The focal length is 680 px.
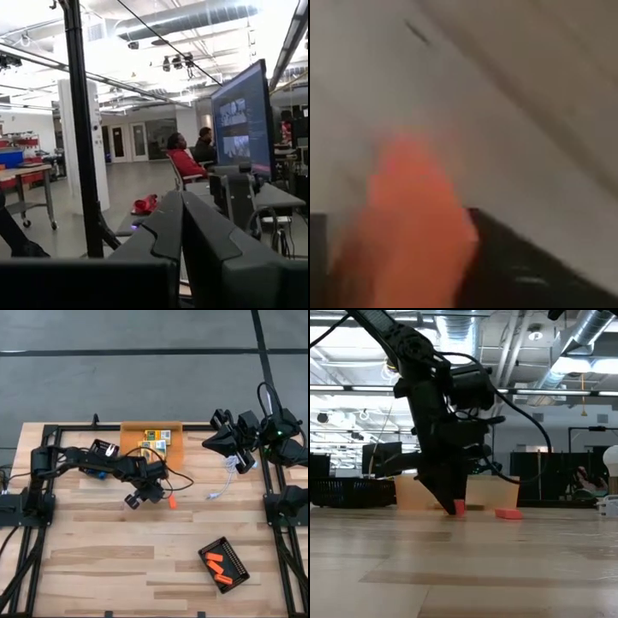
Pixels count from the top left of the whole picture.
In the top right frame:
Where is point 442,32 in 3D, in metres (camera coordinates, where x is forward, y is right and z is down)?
(0.093, -0.003, -0.017)

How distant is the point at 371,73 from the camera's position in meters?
0.09

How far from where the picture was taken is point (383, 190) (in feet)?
0.31

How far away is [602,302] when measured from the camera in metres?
0.08

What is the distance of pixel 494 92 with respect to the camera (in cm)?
9.4

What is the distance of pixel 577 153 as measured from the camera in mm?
95

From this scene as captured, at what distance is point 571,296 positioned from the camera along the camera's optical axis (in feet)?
0.26

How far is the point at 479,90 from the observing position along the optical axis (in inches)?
3.70

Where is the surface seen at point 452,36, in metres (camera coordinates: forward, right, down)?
(0.093, -0.002, -0.016)

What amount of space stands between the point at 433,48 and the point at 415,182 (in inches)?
0.73

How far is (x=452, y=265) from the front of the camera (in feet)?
0.31
